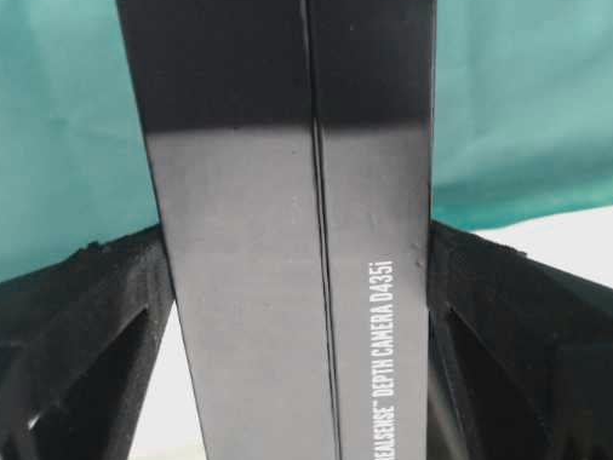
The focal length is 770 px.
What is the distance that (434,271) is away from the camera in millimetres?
161

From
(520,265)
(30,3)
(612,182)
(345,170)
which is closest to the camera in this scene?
(520,265)

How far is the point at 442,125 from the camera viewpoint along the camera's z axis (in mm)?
537

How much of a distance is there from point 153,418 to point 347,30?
0.552 metres

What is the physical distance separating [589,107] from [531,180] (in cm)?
7.0

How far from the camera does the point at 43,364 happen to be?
0.106 m

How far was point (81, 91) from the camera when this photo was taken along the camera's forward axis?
1.544 ft

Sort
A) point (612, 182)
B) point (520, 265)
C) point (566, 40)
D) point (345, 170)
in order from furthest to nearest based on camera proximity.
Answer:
point (612, 182) > point (566, 40) > point (345, 170) > point (520, 265)

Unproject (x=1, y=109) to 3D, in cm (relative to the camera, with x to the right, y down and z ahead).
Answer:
(-18.8, -7.4, 46.9)

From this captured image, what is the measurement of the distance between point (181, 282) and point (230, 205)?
0.022 metres

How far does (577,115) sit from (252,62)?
46.4cm

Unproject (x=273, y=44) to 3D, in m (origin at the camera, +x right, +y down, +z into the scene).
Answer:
(-0.006, -0.032, 0.133)

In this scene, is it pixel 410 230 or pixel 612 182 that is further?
pixel 612 182

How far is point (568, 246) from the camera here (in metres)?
0.631

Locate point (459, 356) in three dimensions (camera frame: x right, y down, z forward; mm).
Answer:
(28, 23, 145)

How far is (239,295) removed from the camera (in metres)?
0.165

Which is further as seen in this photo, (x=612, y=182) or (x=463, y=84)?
(x=612, y=182)

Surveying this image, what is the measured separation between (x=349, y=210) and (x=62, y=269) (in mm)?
57

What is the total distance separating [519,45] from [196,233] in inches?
16.26

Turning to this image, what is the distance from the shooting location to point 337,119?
5.60 inches

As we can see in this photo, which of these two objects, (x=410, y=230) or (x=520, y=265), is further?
(x=410, y=230)

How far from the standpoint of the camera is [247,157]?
14.7cm

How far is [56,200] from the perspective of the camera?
0.503 metres
